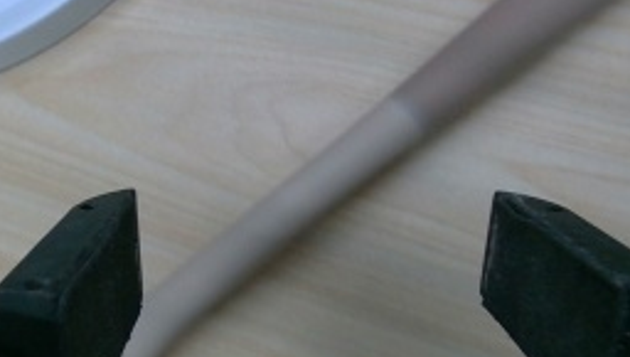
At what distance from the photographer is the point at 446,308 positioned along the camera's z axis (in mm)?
146

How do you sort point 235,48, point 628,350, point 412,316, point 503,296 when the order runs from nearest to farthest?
point 628,350 < point 503,296 < point 412,316 < point 235,48

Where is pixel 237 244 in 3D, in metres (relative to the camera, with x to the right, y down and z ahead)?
(-0.022, 0.019, 0.150)

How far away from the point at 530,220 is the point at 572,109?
0.085 meters

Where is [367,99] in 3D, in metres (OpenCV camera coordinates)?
(0.015, -0.024, 0.163)

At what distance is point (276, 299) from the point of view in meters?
0.148

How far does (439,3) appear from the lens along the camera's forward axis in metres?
0.171

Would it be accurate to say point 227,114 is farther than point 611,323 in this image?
Yes

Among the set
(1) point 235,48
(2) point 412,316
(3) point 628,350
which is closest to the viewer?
(3) point 628,350

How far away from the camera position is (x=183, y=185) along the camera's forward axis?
15.8cm

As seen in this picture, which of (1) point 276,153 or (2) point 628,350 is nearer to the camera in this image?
(2) point 628,350

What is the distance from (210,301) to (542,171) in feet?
0.327

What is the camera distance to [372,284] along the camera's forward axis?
14.8 centimetres

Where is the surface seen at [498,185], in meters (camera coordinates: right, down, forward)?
(0.051, 0.002, 0.155)

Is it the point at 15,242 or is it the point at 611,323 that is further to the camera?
the point at 15,242

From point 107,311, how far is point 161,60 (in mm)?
110

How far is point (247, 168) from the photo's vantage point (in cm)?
15.9

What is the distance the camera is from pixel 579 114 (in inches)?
6.29

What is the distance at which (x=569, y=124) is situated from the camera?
0.159 m

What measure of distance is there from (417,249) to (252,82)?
70 millimetres

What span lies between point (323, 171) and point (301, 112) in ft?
0.068

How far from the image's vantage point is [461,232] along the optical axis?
15.1cm

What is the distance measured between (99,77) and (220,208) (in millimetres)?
61
